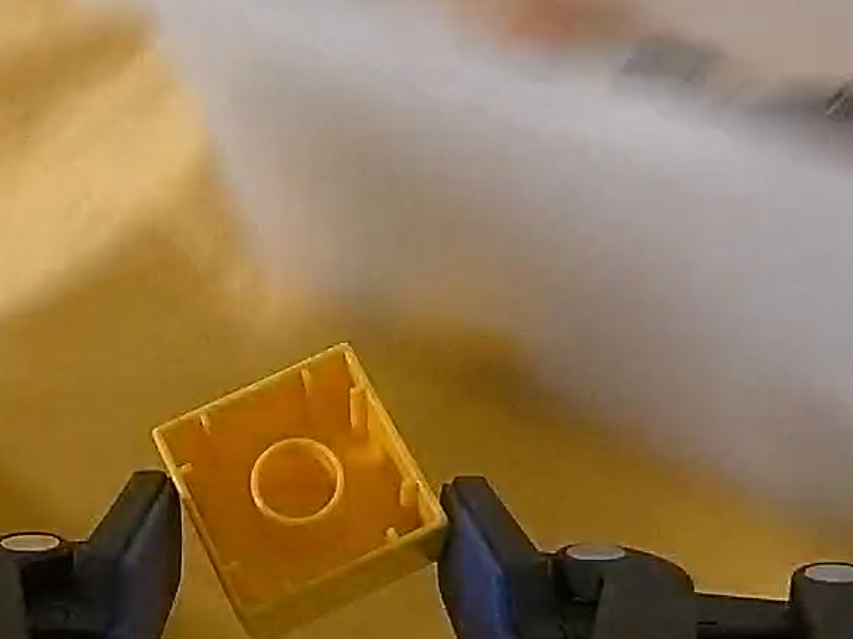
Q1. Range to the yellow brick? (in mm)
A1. By my estimate, the yellow brick is 137 mm from the camera.

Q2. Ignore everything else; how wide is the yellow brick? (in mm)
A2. Edge to edge, the yellow brick spans 28 mm.

